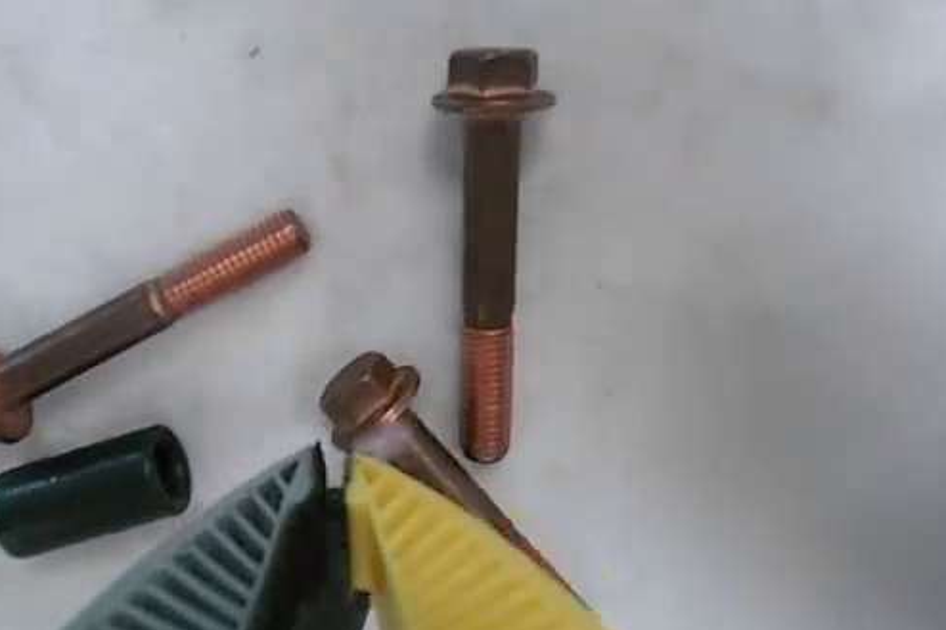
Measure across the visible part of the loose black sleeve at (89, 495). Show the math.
Actual span: about 1.8 cm
Edges: (76, 450), (101, 534)
Span in the image = sqrt((101 - 76)^2 + (534 - 450)^2) = 88 px
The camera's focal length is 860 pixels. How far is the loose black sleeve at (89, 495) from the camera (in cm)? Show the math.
Distance = focal length * actual span / span in the image = 860 * 1.8 / 88 = 17.6 cm
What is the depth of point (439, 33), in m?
0.159
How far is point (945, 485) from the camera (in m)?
0.168
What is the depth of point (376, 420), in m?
0.166
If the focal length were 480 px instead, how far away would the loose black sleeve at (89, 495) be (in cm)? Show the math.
Distance = focal length * actual span / span in the image = 480 * 1.8 / 88 = 9.8 cm
